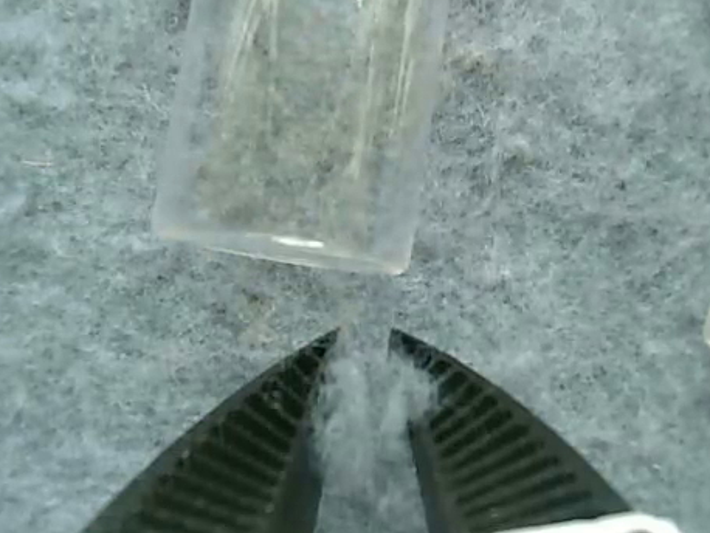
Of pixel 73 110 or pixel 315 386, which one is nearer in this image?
pixel 315 386

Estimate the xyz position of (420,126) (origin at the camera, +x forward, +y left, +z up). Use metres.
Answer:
(0.134, -0.013, 0.027)

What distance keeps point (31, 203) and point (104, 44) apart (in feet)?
0.112

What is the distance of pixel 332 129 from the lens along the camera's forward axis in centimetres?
13.5

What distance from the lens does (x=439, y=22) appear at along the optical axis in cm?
13.5

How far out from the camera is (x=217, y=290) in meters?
0.136

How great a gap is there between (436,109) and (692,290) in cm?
6.0

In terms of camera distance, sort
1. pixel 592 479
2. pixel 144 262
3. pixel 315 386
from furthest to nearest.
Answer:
pixel 144 262
pixel 315 386
pixel 592 479

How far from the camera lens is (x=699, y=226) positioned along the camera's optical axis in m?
0.131

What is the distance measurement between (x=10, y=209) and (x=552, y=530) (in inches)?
4.53

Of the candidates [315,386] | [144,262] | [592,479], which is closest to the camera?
[592,479]

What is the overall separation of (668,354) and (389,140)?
0.219 ft

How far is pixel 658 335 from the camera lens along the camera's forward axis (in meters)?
0.131

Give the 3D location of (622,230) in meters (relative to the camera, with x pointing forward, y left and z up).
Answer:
(0.131, -0.051, 0.007)

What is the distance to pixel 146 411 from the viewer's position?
136mm

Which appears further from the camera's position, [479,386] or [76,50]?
[76,50]

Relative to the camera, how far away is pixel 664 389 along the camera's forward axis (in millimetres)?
130

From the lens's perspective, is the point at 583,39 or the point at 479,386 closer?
the point at 479,386

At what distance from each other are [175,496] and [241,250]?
0.184ft

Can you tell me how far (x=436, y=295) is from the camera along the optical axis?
13.3cm

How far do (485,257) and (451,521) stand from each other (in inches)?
2.30

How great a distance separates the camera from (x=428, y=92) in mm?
134

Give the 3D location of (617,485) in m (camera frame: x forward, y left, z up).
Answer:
(0.130, -0.049, -0.041)
